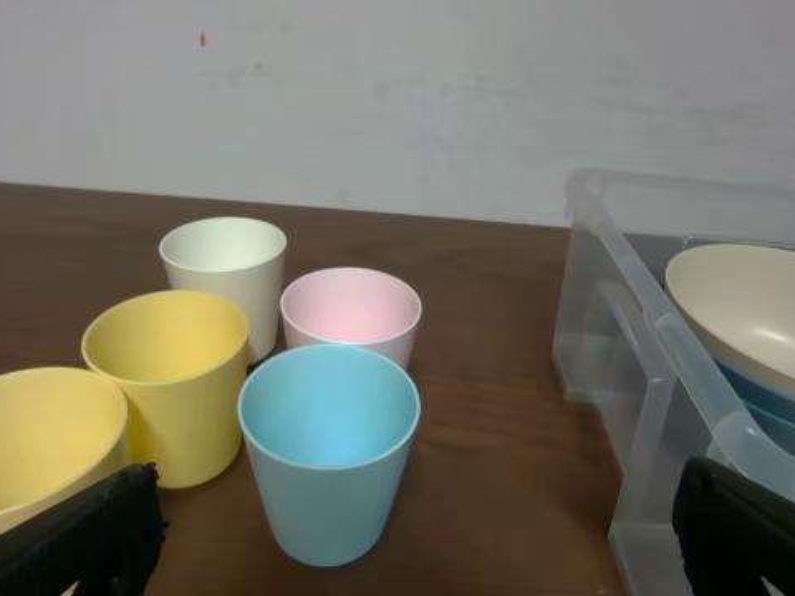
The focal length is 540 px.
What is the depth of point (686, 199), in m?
0.369
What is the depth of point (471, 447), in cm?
32.5
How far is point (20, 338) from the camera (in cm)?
37.7
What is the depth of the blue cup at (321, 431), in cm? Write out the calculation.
Physical size ≈ 10.0 cm
Edges: (286, 552), (347, 346)
Size in pixels = √((347 − 286)² + (552 − 346)²) = 215 px
Distance from the camera = focal length × physical size ÷ size in pixels = 540 × 10.0 ÷ 215 = 25.1 cm
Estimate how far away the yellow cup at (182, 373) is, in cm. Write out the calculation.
Physical size ≈ 10.1 cm
Edges: (145, 295), (226, 465)
Size in pixels = √((226 − 145)² + (465 − 295)²) = 188 px
Distance from the camera = focal length × physical size ÷ size in pixels = 540 × 10.1 ÷ 188 = 29.0 cm
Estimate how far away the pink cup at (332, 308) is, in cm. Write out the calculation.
Physical size ≈ 7.6 cm
Edges: (282, 299), (416, 323)
Size in pixels = √((416 − 282)² + (323 − 299)²) = 136 px
Distance from the camera = focal length × physical size ÷ size in pixels = 540 × 7.6 ÷ 136 = 30.2 cm
